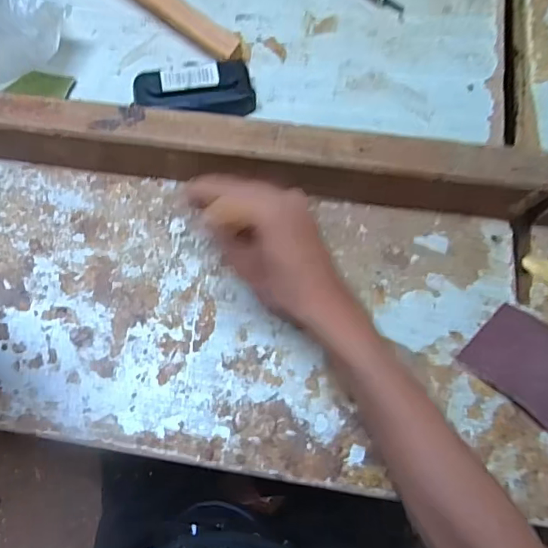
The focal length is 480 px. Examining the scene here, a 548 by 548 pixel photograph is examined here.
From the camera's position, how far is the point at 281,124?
40.8 cm

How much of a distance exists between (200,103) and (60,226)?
16.5 cm

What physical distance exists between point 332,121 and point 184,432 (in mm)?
309

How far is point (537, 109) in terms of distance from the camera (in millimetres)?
514

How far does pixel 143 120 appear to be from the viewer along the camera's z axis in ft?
1.291

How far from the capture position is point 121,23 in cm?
49.8

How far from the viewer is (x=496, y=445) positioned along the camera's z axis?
0.375 m

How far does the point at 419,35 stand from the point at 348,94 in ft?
0.321

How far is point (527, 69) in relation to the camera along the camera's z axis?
1.768 ft

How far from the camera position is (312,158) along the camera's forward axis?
40.0 centimetres

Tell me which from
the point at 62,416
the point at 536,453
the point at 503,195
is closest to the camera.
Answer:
the point at 62,416

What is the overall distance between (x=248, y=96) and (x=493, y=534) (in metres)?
0.382

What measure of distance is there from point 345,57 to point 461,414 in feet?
1.114

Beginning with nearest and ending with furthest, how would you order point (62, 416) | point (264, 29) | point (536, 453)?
point (62, 416) < point (536, 453) < point (264, 29)

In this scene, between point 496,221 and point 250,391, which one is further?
point 496,221

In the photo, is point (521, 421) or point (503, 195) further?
point (503, 195)

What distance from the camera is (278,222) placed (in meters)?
0.325

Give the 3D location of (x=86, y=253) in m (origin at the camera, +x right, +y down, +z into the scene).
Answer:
(-0.160, -0.017, 0.388)

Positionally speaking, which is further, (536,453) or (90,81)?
(90,81)

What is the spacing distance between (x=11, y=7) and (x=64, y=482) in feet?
3.076

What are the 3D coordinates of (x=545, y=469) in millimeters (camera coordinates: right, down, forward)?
(186, 143, 372)

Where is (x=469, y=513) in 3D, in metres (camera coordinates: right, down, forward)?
(0.111, 0.143, 0.293)

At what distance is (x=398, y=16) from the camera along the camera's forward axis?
1.772ft
